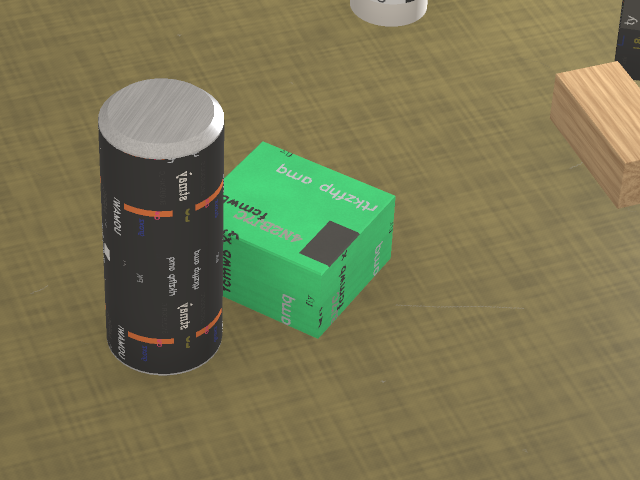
(1) Which of these is closer to the viewer: the can at column 162, row 224 or the block at column 602, row 126?
Solution: The can.
(2) Which is farther from the spot the photo was taken from, the surface at column 604, row 457 or the surface at column 186, row 75?
Solution: The surface at column 186, row 75.
(3) What's the depth of the box at column 301, row 238 in this frame?
Solution: 969 mm.
